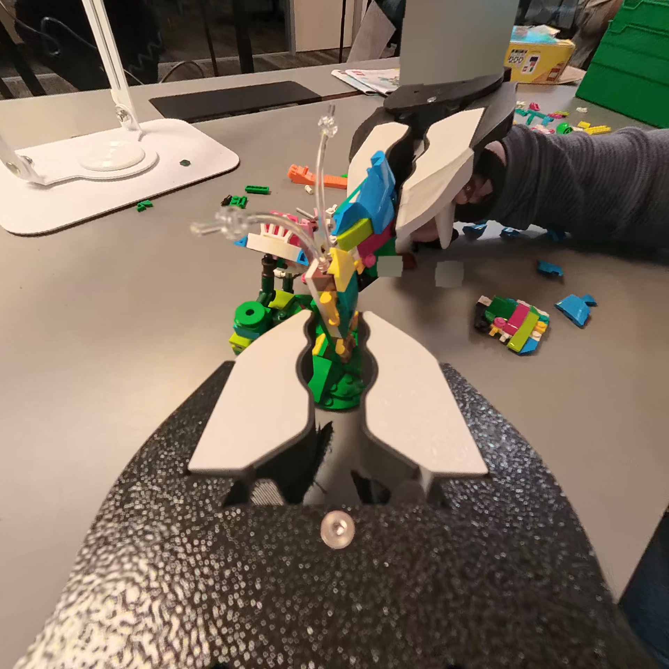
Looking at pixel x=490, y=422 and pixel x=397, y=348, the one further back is pixel x=397, y=348.
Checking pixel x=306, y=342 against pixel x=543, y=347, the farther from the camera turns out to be pixel x=543, y=347.
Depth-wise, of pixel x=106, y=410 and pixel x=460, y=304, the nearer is pixel x=106, y=410.
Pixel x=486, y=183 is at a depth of 21.5 centimetres.
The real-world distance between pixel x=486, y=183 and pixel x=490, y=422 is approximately 21.1 centimetres.
